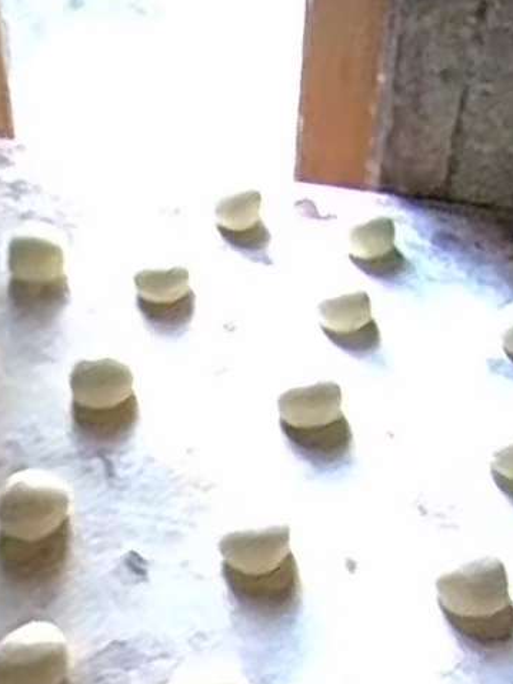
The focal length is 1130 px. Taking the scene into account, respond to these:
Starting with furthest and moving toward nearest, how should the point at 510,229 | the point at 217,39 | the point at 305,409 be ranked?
the point at 217,39
the point at 510,229
the point at 305,409

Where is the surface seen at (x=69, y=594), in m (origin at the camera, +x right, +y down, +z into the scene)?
(-0.084, 0.113, 0.505)

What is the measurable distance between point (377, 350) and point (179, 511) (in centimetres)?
15.1

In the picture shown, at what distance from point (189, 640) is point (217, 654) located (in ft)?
0.050

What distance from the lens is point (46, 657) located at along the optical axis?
1.551ft

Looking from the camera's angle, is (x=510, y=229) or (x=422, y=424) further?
(x=510, y=229)

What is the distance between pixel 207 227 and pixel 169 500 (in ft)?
0.662

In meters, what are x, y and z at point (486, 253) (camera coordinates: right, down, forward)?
(0.138, -0.053, 0.673)

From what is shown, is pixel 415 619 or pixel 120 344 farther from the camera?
pixel 120 344

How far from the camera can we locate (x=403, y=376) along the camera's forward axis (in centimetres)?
60.1

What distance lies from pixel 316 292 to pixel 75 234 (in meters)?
0.149

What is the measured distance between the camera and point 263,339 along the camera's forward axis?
2.025ft

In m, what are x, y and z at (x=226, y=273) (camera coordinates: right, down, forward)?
(-0.017, -0.039, 0.654)

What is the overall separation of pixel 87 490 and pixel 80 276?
0.506 ft

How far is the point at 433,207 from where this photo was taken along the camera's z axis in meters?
0.704

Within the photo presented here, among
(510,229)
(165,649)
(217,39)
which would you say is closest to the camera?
(165,649)

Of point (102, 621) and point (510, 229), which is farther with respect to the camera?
point (510, 229)

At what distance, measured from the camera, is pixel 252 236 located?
68.2cm

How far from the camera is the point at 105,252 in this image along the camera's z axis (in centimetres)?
66.8

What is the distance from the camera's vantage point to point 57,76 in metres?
0.822

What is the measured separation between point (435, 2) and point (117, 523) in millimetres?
331

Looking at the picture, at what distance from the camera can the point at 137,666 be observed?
47.9 centimetres

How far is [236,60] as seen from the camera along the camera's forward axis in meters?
0.798
